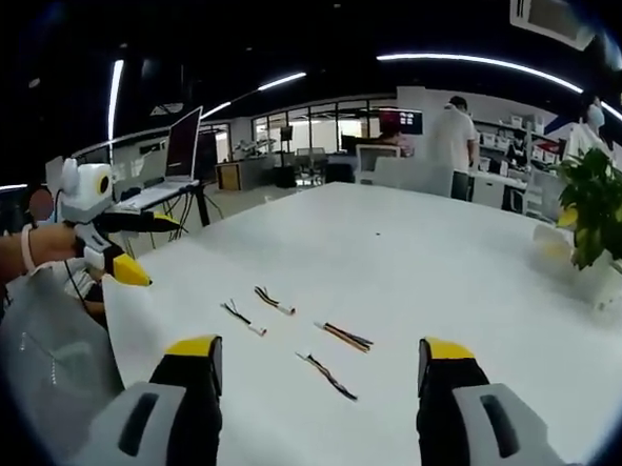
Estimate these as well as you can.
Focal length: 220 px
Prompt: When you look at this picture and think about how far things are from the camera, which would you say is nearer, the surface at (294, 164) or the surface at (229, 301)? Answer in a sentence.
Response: Between the surface at (229, 301) and the surface at (294, 164), the nearer to the camera turns out to be the surface at (229, 301).

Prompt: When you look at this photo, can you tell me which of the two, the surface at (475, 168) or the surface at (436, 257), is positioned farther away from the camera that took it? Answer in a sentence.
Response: Given the surface at (475, 168) and the surface at (436, 257), the farther one from the lens is the surface at (475, 168).

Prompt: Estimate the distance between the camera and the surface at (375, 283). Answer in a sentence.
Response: The camera is separated from the surface at (375, 283) by 14.0 inches.

